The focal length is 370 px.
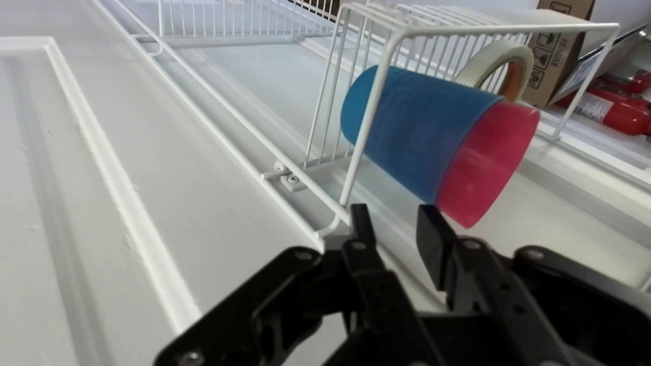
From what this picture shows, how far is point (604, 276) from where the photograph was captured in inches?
4.26

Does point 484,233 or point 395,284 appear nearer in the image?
point 395,284

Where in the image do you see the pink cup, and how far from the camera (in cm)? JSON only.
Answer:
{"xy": [491, 163], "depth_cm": 22.5}

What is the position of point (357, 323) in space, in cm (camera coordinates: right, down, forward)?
(0.8, 3.8, 10.3)

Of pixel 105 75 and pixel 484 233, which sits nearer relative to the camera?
pixel 484 233

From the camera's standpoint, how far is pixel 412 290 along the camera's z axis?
207 millimetres

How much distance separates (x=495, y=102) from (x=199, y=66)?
0.33m

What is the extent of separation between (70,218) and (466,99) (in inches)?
9.15

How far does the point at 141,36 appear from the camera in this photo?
438 mm

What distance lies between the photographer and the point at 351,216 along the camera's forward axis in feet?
0.50

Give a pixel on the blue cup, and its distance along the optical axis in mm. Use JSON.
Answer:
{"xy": [415, 126], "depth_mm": 212}

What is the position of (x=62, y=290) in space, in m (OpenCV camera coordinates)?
(-0.126, 0.050, 0.177)

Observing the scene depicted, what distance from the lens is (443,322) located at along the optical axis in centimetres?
9.3

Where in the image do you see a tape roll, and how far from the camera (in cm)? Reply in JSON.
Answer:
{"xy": [475, 65], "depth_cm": 26.0}

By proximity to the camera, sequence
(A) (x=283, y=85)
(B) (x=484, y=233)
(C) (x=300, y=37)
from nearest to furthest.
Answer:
(B) (x=484, y=233) → (A) (x=283, y=85) → (C) (x=300, y=37)

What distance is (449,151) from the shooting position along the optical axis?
19.6cm

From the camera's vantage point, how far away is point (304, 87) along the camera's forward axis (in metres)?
0.42

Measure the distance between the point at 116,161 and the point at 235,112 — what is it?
0.09 meters

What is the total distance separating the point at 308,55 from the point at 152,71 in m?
0.21

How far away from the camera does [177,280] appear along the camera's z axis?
0.18m
